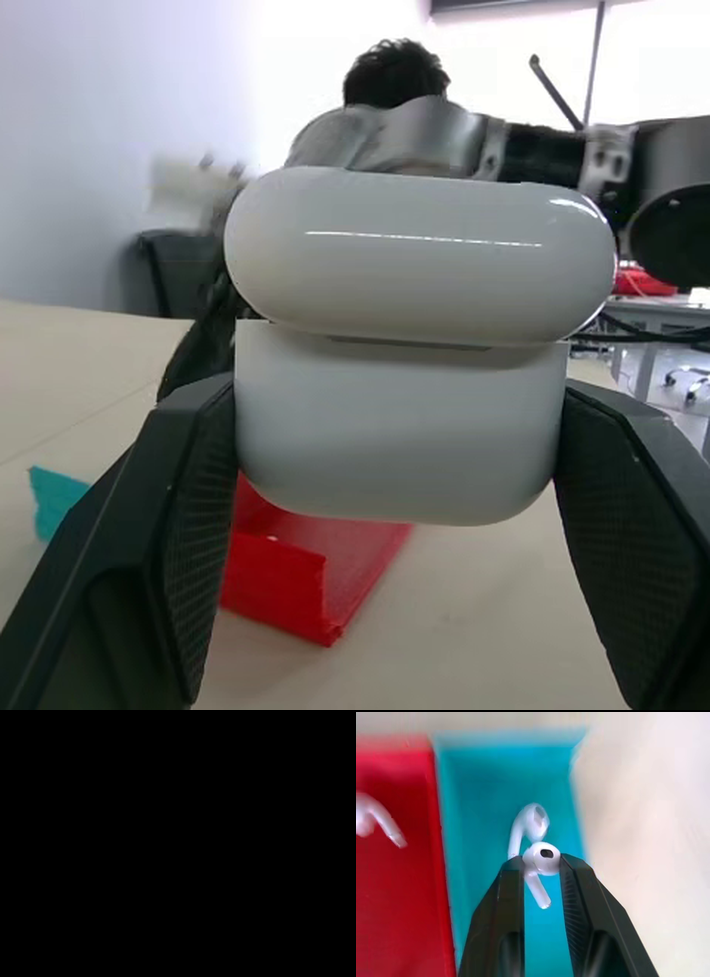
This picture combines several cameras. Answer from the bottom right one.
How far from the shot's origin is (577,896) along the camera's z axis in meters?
0.068

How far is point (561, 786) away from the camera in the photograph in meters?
0.167

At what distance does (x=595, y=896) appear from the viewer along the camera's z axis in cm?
6.5

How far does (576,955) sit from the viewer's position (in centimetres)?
6.9

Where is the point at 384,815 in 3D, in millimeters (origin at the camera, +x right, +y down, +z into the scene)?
(-96, -20, 143)

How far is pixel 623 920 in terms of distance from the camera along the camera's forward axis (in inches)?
2.42

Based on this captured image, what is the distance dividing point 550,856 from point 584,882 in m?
0.032

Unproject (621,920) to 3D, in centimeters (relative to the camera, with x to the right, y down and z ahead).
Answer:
(2.6, 2.1, 6.1)

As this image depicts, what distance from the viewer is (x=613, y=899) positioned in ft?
0.217

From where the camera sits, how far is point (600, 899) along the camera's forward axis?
65 millimetres

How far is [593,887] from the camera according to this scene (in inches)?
2.69

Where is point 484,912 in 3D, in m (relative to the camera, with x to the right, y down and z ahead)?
(-0.013, 0.020, 0.064)

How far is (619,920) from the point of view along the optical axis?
0.200 ft
